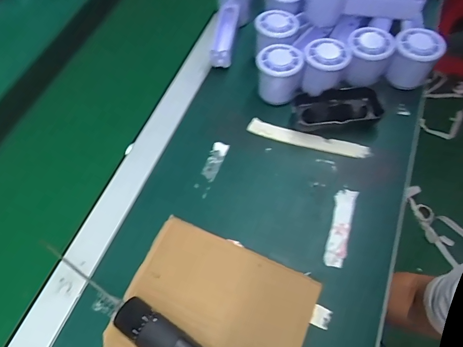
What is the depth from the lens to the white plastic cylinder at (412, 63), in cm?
45.2
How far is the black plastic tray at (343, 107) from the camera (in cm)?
44.6
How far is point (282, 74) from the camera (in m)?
0.42
